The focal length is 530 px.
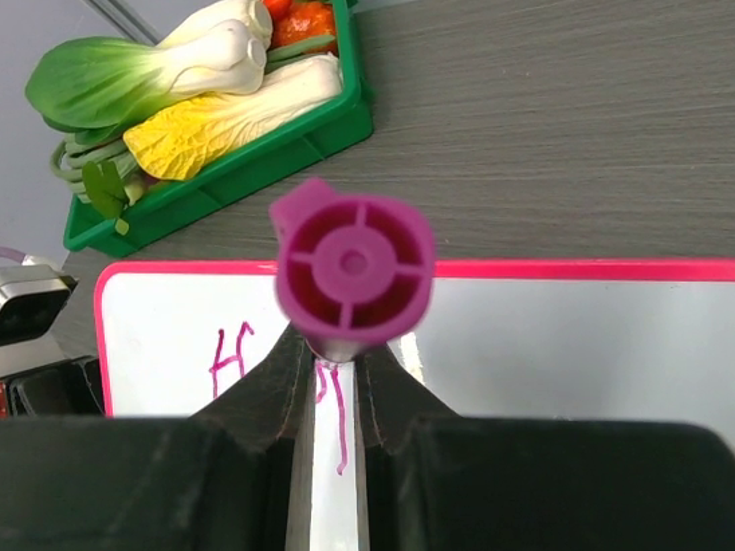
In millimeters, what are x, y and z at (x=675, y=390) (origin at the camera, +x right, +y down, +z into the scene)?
(84, 31, 146)

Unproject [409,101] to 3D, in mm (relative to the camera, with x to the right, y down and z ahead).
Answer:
(38, -156, 471)

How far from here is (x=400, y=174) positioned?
442 millimetres

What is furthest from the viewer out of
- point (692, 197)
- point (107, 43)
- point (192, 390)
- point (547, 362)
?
point (107, 43)

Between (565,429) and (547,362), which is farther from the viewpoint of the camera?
(547,362)

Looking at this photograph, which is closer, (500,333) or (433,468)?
(433,468)

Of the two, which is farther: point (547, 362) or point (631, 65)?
point (631, 65)

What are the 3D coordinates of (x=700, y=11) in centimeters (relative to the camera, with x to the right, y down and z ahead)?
(23.1, -18.3, 36.8)

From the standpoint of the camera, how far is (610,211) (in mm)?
344

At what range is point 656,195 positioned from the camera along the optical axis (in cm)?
33.4

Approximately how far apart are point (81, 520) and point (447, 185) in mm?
401

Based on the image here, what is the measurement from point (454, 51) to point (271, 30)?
165 millimetres

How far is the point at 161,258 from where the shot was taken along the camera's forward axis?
558 mm

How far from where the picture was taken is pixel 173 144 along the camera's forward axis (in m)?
0.45

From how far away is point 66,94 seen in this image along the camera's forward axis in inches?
18.07

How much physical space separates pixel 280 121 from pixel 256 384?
1.287 feet

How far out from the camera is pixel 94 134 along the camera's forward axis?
49.0 centimetres

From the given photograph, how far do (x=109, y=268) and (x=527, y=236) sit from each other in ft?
0.87

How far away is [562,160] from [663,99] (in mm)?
73

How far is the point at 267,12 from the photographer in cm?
46.2

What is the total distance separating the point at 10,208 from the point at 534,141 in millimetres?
641

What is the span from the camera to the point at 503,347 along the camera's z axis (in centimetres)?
16.9

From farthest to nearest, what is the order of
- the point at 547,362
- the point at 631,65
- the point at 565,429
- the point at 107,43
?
the point at 107,43
the point at 631,65
the point at 547,362
the point at 565,429
